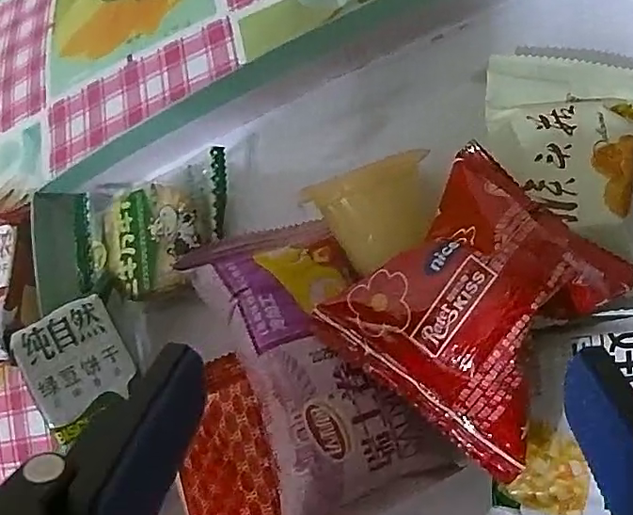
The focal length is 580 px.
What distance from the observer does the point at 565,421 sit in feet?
0.505

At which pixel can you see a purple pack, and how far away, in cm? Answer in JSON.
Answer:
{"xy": [312, 407], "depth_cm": 16.3}

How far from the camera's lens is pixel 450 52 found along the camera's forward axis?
227 mm

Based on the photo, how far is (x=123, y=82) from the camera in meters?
0.288

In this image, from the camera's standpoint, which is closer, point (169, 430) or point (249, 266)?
point (169, 430)

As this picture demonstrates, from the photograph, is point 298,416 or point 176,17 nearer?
point 298,416

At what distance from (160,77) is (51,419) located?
0.581 ft

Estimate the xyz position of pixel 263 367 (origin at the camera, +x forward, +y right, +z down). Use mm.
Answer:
(169, -16, 33)

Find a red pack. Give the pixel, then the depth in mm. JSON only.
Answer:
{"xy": [452, 313], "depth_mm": 145}

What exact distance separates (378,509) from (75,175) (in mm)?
188

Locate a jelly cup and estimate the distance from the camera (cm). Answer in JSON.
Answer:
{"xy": [369, 210], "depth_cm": 18.8}

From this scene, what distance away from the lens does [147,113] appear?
27.8 centimetres

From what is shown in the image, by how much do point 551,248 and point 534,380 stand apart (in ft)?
0.137

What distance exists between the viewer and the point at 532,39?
216 mm

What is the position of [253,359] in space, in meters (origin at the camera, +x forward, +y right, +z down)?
(0.172, -0.019, 0.031)

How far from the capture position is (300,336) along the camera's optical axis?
0.170m

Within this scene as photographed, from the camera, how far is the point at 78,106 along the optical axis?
0.296 metres

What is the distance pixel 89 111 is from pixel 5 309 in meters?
0.116

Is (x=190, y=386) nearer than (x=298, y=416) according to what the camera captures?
Yes

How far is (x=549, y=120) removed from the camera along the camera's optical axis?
0.614 ft
